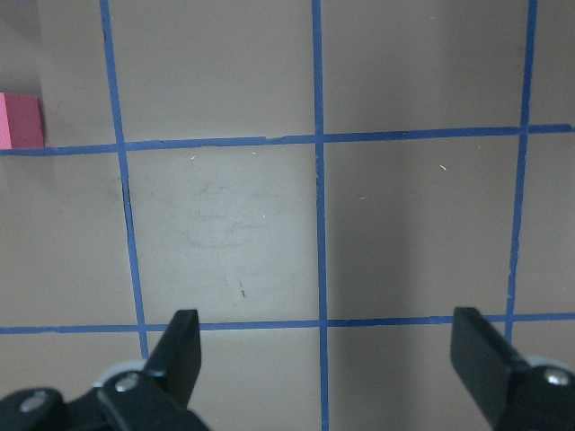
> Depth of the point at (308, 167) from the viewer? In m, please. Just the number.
0.504
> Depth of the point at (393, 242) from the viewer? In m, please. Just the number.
0.521
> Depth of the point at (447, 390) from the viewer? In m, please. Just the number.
0.560
